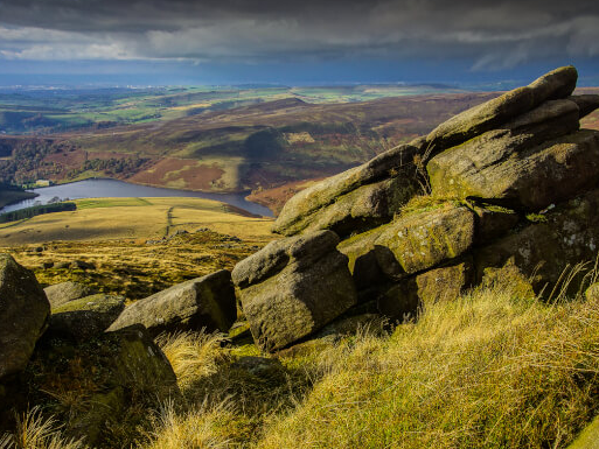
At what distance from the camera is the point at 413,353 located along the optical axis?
24.0 feet

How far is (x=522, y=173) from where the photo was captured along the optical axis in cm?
1476

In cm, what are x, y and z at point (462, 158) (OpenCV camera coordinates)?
(705, -287, 1630)

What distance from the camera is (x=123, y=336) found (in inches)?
361

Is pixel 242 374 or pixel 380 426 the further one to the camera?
pixel 242 374

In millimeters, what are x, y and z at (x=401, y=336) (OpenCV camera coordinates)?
(2810, 3105, 10464)

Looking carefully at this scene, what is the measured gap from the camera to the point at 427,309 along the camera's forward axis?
487 inches

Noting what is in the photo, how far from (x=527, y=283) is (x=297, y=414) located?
10186 mm

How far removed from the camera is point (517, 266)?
13.5 metres

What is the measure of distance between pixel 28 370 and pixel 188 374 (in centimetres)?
357

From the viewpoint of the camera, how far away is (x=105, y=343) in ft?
29.1

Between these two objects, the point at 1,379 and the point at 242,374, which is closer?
the point at 1,379

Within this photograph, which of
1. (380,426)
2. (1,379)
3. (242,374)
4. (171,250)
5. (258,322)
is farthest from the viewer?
(171,250)

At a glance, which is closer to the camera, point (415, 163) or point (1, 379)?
point (1, 379)

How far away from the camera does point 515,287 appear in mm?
13057

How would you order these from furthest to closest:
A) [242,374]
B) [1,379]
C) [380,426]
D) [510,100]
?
[510,100], [242,374], [1,379], [380,426]

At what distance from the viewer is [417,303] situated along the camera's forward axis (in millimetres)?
13706

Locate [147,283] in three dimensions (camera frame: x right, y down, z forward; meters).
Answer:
(-17.30, 6.80, 42.73)

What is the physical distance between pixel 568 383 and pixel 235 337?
39.8 ft

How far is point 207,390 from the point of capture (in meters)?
8.43

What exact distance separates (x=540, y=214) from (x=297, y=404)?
12.8m

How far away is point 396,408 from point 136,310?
1232cm

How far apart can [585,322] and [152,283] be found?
1680 inches
